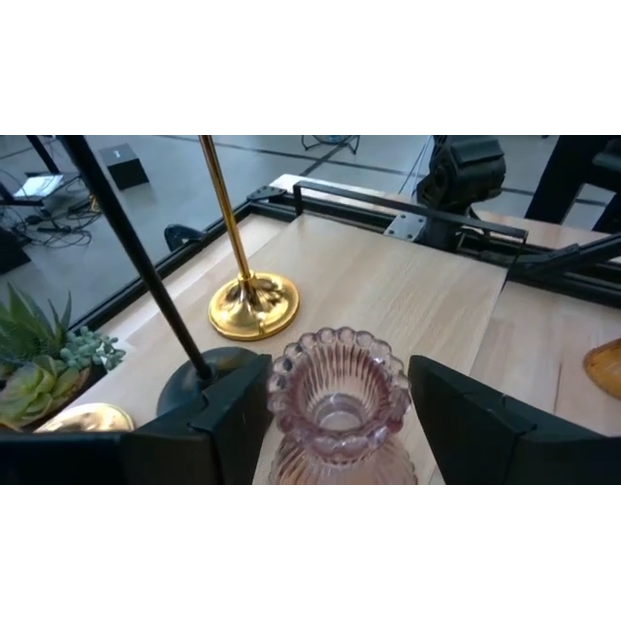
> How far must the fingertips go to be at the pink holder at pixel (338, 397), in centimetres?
Approx. 1 cm.
